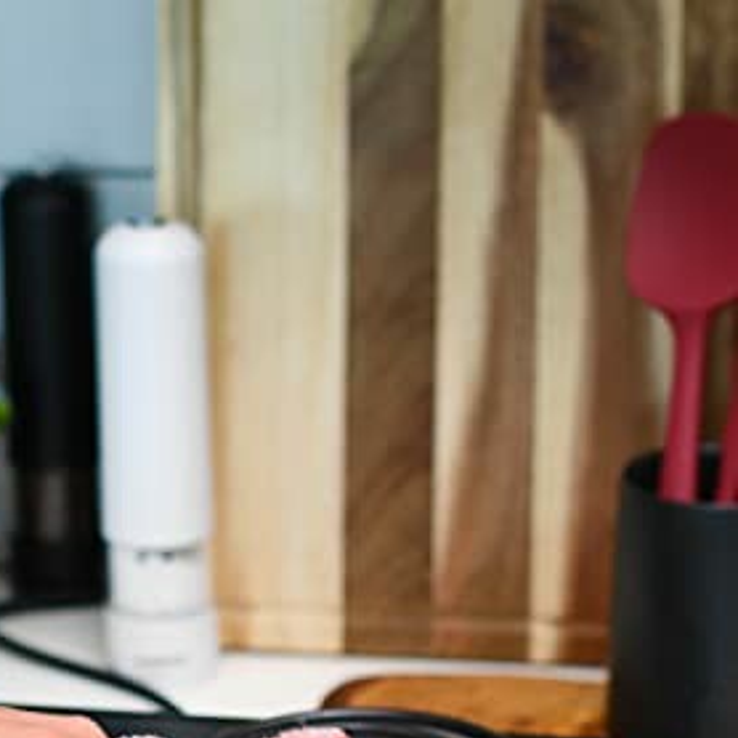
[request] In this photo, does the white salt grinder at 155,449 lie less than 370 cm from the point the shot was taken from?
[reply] yes
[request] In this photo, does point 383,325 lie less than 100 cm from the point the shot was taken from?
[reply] no
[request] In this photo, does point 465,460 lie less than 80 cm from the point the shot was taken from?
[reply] no
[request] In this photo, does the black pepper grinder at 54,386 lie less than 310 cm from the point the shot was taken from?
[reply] yes
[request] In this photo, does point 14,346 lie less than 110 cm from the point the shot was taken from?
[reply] no
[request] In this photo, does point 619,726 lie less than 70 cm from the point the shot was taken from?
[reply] no
